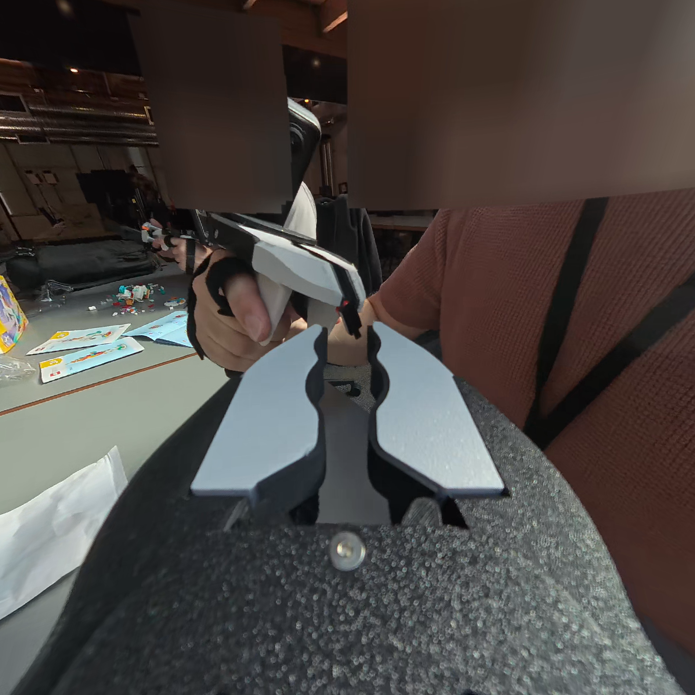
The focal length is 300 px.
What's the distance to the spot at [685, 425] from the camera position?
roughly 6.6 in
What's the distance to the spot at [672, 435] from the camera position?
roughly 6.9 in
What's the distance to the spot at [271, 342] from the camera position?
roughly 8.8 in
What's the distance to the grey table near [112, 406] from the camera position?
roughly 19.7 in
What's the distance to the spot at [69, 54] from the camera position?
roughly 125.4 in
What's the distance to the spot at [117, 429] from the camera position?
roughly 17.7 in
